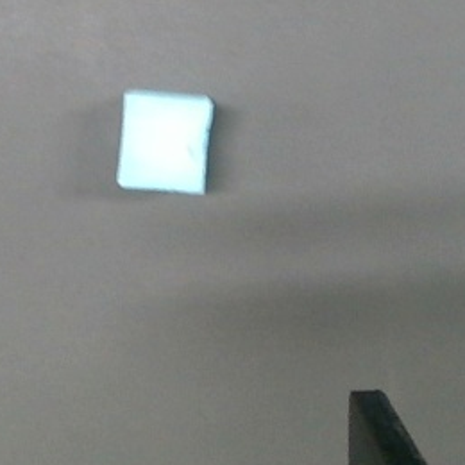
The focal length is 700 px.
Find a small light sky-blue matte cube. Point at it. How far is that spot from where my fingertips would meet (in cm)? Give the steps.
Where the fingertips would meet: at (149, 437), depth ≈ 16.4 cm
Small light sky-blue matte cube: at (165, 131), depth ≈ 47.0 cm
Forward = object depth − fingertip depth = 47.0 − 16.4 = 30.6 cm
Right of the fingertips ≈ -0.9 cm
Down from the fingertips ≈ -9.2 cm
Straight-line distance = √(forward² + right² + down²) = √(30.6² + (-0.9)² + (-9.2)²) = 32.0 cm
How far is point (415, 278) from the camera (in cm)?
53.8
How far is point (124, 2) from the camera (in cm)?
50.8
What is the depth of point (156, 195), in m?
0.530
